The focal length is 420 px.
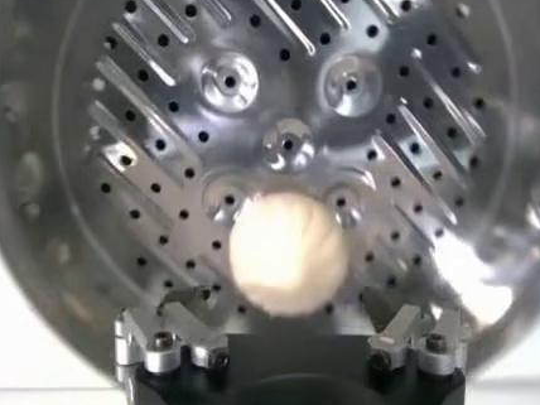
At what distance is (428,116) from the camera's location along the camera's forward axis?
0.25 metres

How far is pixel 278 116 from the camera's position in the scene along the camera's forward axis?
0.829 feet

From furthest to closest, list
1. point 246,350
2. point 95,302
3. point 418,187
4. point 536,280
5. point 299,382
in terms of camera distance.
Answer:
point 418,187 → point 95,302 → point 536,280 → point 246,350 → point 299,382

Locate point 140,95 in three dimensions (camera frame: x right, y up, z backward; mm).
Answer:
(-76, 63, -246)

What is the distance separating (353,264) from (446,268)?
59 mm

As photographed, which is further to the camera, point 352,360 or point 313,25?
point 313,25

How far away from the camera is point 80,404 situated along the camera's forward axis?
48.6 centimetres

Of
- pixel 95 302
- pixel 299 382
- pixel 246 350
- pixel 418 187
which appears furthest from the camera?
pixel 418 187

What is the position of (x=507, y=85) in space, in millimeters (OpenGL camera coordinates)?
(139, 68, -244)

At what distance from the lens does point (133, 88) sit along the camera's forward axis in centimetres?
24.4

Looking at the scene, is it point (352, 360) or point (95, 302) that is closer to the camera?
point (352, 360)

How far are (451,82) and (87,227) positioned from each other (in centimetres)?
24.0

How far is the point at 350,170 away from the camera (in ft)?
0.87

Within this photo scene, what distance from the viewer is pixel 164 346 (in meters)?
0.15

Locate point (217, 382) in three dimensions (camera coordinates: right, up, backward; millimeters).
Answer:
(-18, -60, -140)

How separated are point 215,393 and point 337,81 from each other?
18.3 cm

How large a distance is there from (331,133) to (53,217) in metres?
0.17

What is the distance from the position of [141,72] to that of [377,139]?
0.15m

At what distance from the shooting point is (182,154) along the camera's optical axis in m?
0.26

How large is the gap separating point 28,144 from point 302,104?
15.4 cm

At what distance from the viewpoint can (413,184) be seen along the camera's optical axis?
266 millimetres

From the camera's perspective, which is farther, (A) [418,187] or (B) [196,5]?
(A) [418,187]

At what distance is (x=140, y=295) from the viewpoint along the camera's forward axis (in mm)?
281
